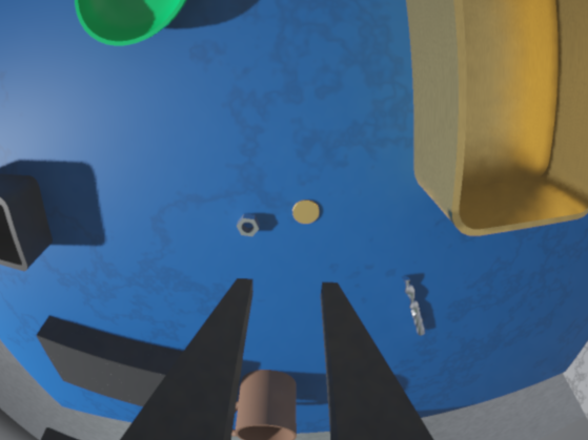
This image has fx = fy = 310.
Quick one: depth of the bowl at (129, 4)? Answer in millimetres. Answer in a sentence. I'd say 167 mm.
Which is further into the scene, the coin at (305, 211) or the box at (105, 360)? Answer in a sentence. The box is farther.
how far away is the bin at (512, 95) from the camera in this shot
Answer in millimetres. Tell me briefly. Somewhere near 199 mm.
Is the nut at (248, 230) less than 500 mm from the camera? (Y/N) Y
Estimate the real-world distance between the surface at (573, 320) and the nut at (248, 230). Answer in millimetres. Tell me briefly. Somewhere around 537 mm.
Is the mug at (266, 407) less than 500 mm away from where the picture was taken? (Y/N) Y
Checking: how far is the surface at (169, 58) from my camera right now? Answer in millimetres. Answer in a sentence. I'd estimate 193 mm.
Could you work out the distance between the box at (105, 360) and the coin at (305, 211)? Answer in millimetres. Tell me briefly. Straight line: 302 mm.
